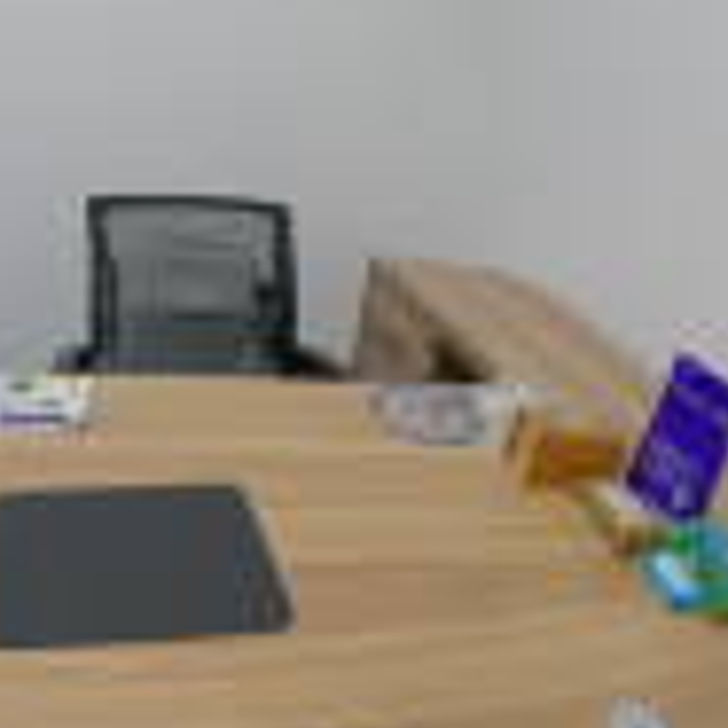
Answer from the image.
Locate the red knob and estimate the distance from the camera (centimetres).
The camera can't see the red knob from here.

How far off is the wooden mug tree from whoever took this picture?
I'd need a view that shows the wooden mug tree, and this one doesn't.

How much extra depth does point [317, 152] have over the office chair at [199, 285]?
It's 67 cm deeper.

